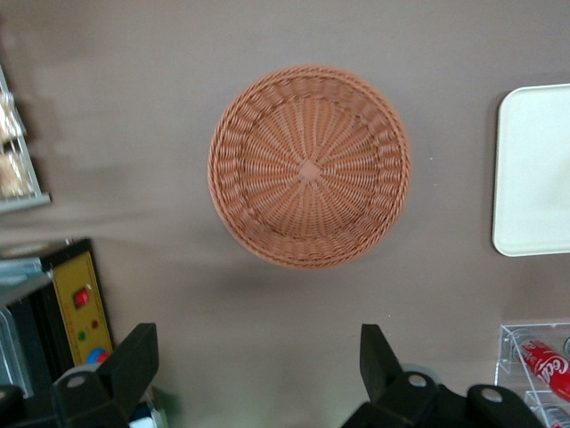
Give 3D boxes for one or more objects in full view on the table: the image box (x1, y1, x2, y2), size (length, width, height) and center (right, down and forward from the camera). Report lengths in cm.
- round wicker basket: [208, 65, 411, 268]; [28.2, 27.8, 5.7]; [3.8, -6.6, 52.5] cm

